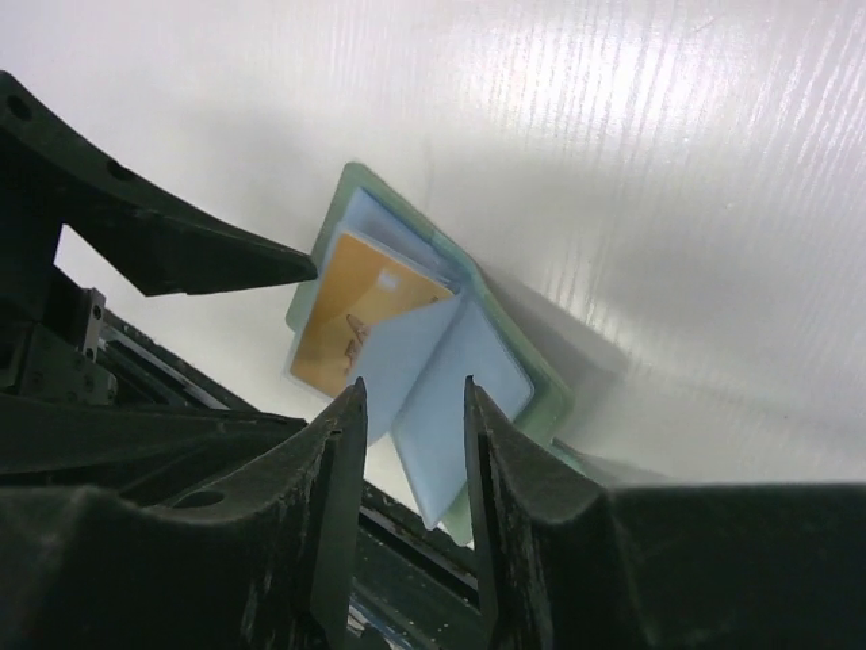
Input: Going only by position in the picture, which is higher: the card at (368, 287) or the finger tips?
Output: the card at (368, 287)
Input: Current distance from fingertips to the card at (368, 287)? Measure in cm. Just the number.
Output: 8.6
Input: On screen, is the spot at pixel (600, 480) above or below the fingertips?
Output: below
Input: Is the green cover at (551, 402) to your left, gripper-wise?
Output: no
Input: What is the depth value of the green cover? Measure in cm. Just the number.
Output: 20.3
